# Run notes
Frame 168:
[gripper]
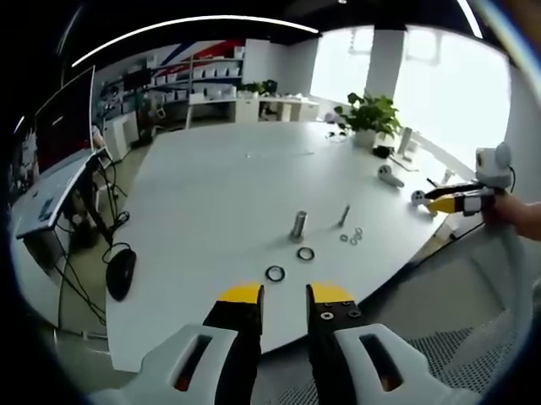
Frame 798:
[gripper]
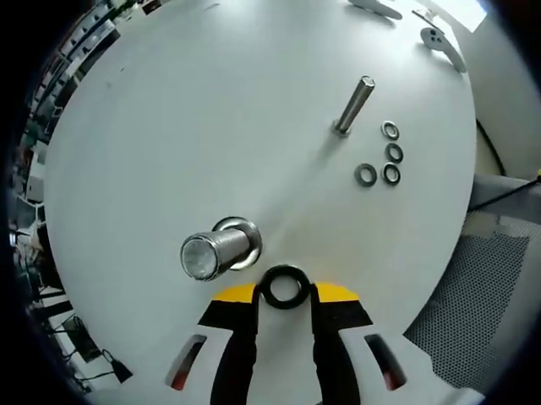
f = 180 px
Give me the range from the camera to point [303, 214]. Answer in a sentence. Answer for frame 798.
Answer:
It's about 127 mm away.
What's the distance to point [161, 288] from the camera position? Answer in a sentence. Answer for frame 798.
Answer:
I'd say 122 mm.
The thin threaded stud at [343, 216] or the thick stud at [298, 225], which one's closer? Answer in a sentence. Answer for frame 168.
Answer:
The closer one is the thick stud.
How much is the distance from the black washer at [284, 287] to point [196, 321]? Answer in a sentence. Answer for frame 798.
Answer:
I get 87 mm.
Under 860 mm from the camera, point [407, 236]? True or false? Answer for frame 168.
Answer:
true
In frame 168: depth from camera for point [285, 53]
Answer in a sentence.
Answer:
Its depth is about 3897 mm.
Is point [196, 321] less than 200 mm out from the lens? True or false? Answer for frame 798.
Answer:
true
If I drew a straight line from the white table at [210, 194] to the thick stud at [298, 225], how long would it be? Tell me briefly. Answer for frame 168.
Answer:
Around 257 mm, point to point.
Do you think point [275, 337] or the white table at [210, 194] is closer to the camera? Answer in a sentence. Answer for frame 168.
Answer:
Point [275, 337] is closest.
